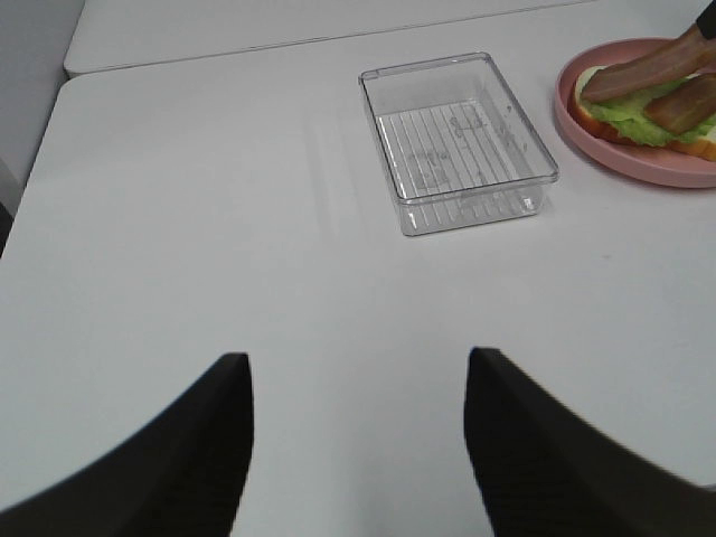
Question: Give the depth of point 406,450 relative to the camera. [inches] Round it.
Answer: 14 inches.

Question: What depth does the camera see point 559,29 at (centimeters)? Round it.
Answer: 67 centimeters.

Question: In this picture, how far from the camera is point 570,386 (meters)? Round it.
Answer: 0.37 meters.

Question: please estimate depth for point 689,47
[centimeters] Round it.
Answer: 47 centimeters.

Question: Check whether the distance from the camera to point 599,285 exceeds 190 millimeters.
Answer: Yes.

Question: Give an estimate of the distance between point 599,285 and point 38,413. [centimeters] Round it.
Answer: 42 centimeters.

